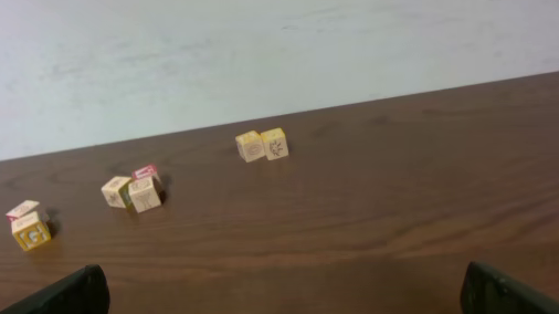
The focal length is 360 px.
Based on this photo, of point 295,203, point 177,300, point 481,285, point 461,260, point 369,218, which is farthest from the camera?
point 295,203

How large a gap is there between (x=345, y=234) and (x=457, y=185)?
0.440ft

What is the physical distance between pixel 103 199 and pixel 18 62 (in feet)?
1.02

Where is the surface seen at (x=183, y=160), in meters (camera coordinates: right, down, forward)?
(-0.143, 0.006, 0.539)

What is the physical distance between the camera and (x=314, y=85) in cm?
58.8

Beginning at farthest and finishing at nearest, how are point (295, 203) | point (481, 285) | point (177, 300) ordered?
point (295, 203)
point (177, 300)
point (481, 285)

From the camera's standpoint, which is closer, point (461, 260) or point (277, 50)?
point (461, 260)

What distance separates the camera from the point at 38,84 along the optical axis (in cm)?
61.3

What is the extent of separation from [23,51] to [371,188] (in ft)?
1.95

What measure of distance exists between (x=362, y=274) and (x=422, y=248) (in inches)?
2.34

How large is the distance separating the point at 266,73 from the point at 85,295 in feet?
1.72

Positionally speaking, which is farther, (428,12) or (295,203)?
(428,12)

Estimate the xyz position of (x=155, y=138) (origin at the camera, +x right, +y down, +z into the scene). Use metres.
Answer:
(-0.221, -0.032, 0.637)

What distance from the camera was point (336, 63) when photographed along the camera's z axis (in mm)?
569

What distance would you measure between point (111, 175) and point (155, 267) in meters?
0.25

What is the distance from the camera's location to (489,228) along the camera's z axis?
12.40 inches

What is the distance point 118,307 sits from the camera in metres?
0.32

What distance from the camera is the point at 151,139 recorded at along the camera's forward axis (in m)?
0.63

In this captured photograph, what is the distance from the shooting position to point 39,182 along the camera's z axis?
0.57m

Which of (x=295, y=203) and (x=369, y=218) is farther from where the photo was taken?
(x=295, y=203)

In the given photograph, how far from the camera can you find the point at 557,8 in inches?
20.24

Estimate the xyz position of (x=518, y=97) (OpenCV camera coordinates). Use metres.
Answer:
(0.341, -0.084, 0.510)

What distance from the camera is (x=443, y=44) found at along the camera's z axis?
0.55 m
